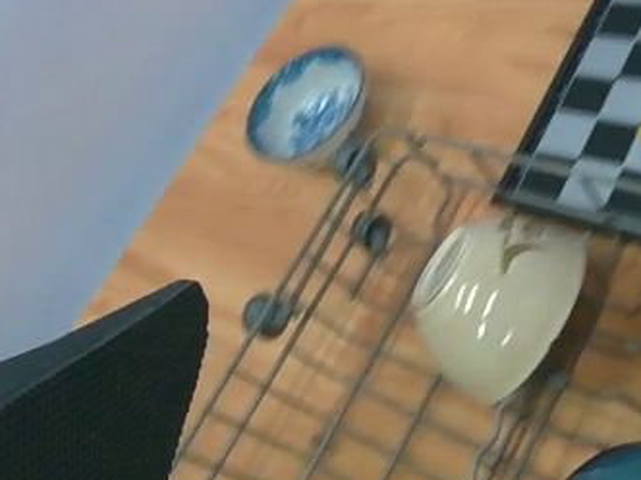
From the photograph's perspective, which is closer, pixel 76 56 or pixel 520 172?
pixel 520 172

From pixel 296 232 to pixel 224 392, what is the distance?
0.468 ft

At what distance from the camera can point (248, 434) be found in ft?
2.126

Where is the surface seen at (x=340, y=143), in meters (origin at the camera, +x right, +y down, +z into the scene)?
(0.019, -0.079, 0.689)

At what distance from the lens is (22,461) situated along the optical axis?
10.0 centimetres

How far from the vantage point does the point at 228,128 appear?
2.811ft

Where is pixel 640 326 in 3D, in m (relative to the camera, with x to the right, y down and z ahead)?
(0.198, 0.055, 0.494)

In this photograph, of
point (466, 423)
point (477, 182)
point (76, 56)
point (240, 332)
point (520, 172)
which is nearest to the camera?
point (466, 423)

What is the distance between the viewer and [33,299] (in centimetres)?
87.7

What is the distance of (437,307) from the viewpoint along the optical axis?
47.1 cm

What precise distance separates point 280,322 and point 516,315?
0.586ft

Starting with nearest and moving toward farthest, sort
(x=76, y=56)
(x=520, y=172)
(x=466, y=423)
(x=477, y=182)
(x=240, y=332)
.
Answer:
(x=466, y=423)
(x=520, y=172)
(x=477, y=182)
(x=240, y=332)
(x=76, y=56)

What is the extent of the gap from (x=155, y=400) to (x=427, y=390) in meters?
0.450

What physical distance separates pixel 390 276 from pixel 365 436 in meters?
0.123

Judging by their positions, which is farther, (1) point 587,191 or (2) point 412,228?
(2) point 412,228

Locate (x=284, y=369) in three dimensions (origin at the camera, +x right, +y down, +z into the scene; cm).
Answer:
(-2.4, 9.8, 65.7)

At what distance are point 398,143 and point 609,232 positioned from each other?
22.9cm

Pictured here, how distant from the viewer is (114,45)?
86.3cm

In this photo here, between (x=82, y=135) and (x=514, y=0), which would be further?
(x=82, y=135)

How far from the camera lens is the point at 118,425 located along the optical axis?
0.123 meters

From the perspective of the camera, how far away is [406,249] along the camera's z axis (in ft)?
2.097

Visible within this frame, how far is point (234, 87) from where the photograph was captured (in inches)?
35.05

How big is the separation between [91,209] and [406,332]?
1.369 ft
